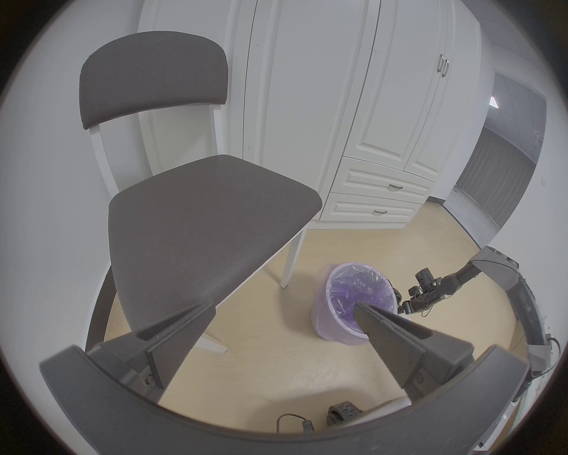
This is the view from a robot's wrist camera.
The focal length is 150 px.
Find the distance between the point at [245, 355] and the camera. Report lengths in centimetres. roughly 41 centimetres
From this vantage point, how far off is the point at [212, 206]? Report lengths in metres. roughly 0.25 metres
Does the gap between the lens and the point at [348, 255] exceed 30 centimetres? yes
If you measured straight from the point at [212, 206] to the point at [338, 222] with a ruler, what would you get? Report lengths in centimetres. roughly 78 centimetres
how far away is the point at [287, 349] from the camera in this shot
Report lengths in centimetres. roughly 44 centimetres
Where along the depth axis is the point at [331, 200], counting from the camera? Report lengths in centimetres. roughly 75 centimetres
